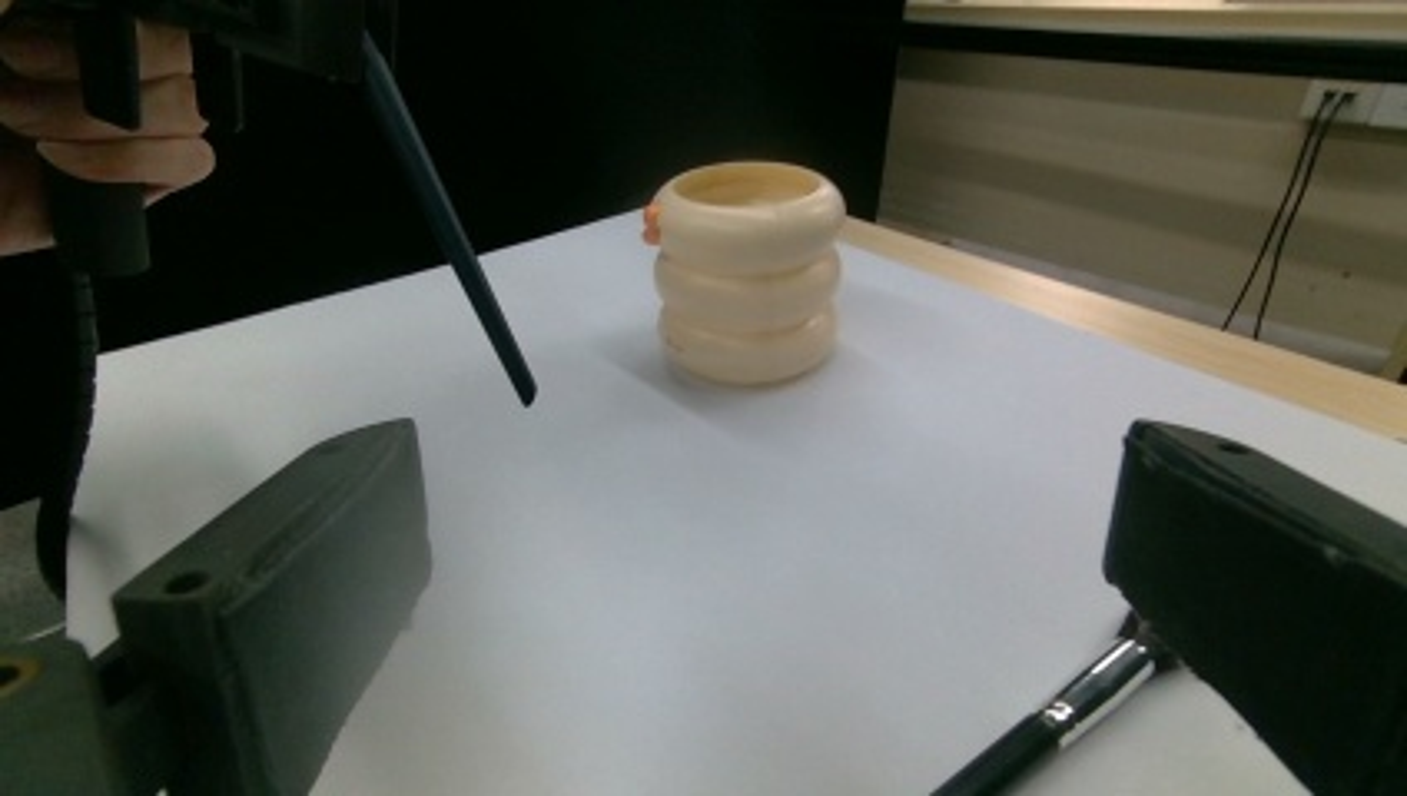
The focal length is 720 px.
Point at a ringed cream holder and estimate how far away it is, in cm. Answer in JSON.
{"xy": [744, 217], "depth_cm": 33.9}
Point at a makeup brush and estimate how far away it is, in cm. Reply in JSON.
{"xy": [1136, 658], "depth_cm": 22.6}
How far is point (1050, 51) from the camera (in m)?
1.040
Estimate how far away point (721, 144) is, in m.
1.172
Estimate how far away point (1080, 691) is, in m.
0.217
